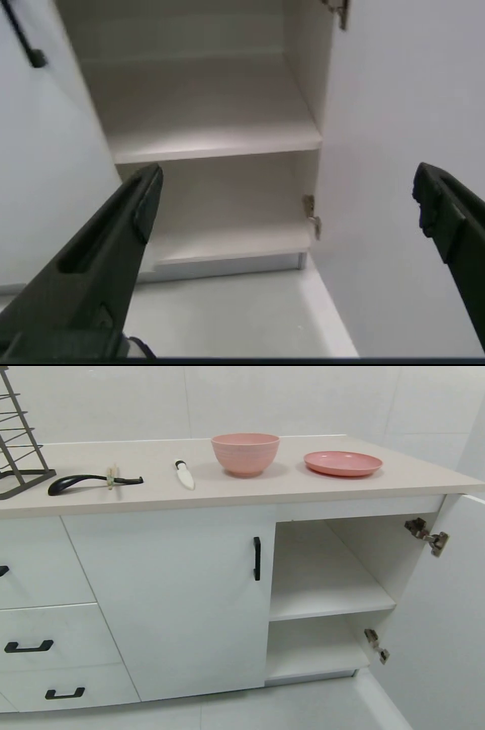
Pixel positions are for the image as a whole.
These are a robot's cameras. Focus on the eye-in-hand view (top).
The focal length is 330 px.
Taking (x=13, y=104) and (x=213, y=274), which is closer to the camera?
(x=13, y=104)

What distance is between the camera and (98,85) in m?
0.787

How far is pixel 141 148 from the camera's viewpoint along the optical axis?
22.98 inches

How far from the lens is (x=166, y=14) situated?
2.735 ft

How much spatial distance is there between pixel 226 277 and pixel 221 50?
59.0 cm

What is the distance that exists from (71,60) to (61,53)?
13 millimetres

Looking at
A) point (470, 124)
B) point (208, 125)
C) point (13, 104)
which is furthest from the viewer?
point (208, 125)

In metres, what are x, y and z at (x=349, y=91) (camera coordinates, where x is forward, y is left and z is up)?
(0.443, -0.145, 0.123)

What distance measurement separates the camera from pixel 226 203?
831 millimetres

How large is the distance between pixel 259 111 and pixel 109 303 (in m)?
0.593

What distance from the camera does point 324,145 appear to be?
1.841 ft

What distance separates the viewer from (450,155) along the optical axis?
0.274 m

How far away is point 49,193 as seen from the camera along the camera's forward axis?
598 mm

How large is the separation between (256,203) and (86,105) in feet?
1.474

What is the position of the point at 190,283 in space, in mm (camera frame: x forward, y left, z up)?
(810, 126, -246)

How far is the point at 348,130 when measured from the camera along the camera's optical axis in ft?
1.526

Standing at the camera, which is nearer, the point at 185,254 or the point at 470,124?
the point at 470,124
